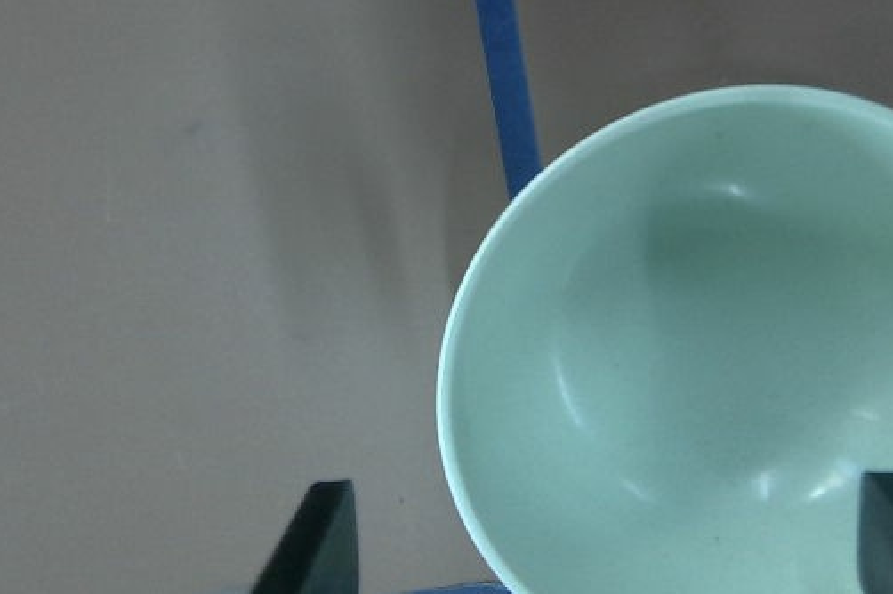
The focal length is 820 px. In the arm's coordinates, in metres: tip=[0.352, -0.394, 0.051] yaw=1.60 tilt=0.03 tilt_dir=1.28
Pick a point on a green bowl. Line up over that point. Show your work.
Green bowl: at (765, 294)
Where the gripper would land: (582, 391)
Gap right in the image ≈ 0.049 m
Gap up in the image ≈ 0.025 m
Image right, in the arm's axes = (cos(yaw), sin(yaw)) = (cos(1.60), sin(1.60)) = (-0.029, 1.000)
Image up, in the arm's axes = (-sin(yaw), cos(yaw)) = (-1.000, -0.029)
Move = gap right · image right + gap up · image up = 0.049 · (-0.029, 1.000) + 0.025 · (-1.000, -0.029) = (-0.026, 0.048) m
New position = tip + move = (0.352, -0.394) + (-0.026, 0.048) = (0.326, -0.346) m
Length of the move = √((-0.026)² + 0.048²) = 0.055 m
Already lined up (within 0.02 m)? 0.055 ≥ 0.02, so no
